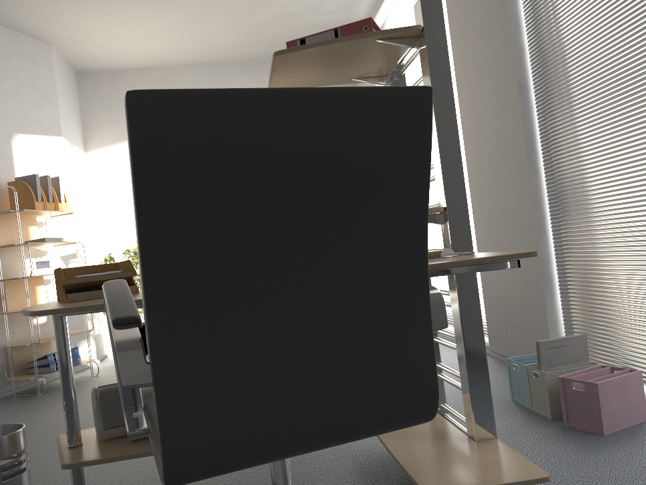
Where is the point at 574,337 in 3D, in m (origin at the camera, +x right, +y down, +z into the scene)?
(1.05, 0.40, 2.49)

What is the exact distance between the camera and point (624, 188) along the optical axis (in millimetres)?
2452

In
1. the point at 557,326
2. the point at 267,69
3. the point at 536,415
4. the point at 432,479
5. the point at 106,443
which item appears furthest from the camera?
the point at 267,69

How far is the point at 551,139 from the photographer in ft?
9.72

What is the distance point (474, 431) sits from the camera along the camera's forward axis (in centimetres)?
188

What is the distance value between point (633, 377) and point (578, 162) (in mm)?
1011

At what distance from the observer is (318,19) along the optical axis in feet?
18.5

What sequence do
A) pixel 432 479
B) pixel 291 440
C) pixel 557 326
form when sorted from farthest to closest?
pixel 557 326 > pixel 432 479 > pixel 291 440

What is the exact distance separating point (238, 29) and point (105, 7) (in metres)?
1.26

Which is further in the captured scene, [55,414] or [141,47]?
[141,47]

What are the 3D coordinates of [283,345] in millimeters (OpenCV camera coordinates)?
(-64, 164, 949)

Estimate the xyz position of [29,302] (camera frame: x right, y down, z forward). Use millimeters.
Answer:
(-2187, 444, 4383)

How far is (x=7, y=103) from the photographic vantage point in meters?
4.88

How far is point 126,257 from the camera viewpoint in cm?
625

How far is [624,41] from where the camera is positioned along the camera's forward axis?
234cm

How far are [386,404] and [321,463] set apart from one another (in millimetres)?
1340

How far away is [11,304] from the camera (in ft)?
15.1

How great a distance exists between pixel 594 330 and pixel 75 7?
446 cm

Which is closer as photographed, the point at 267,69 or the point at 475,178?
the point at 475,178

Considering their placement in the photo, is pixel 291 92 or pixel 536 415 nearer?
pixel 291 92

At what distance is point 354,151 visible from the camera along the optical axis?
0.94m

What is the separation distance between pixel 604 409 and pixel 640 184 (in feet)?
2.92

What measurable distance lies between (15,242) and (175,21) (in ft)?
7.70
